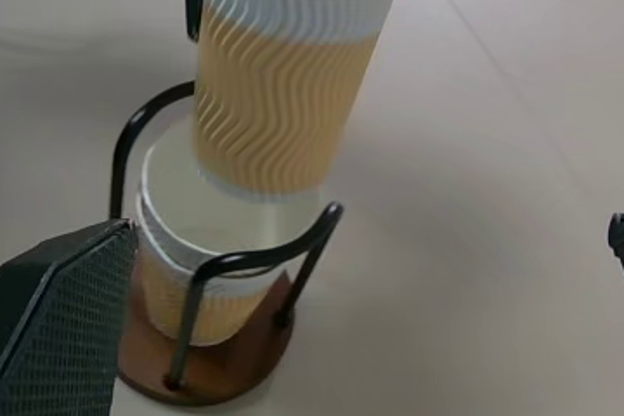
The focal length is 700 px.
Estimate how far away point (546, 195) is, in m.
0.474
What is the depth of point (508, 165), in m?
0.482
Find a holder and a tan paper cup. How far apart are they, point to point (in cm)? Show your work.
Holder: pixel (172, 371), depth ≈ 31.2 cm
Tan paper cup: pixel (292, 35), depth ≈ 20.3 cm
Offset across the image ≈ 14.1 cm
Depth offset = 31.2 − 20.3 = 10.9 cm
Distance = √(offset across the image² + depth offset²) = √(14.1² + 10.9²) = 17.8 cm
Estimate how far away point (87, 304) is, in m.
0.084
